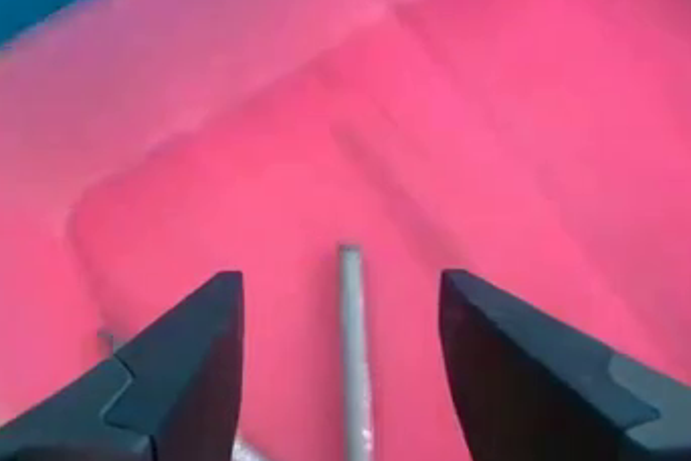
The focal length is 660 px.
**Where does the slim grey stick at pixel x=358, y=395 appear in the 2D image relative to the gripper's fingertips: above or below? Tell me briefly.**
The slim grey stick at pixel x=358, y=395 appears below the gripper's fingertips in the 2D image.

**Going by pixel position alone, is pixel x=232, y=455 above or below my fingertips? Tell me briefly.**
Pixel x=232, y=455 appears below the fingertips in the picture.

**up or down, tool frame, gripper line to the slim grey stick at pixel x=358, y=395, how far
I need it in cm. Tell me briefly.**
6.9 centimetres down.

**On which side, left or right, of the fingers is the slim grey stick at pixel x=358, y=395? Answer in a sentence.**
It's right for the slim grey stick at pixel x=358, y=395.

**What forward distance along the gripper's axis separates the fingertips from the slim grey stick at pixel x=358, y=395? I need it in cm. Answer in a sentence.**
The slim grey stick at pixel x=358, y=395 is 6.2 centimetres ahead.

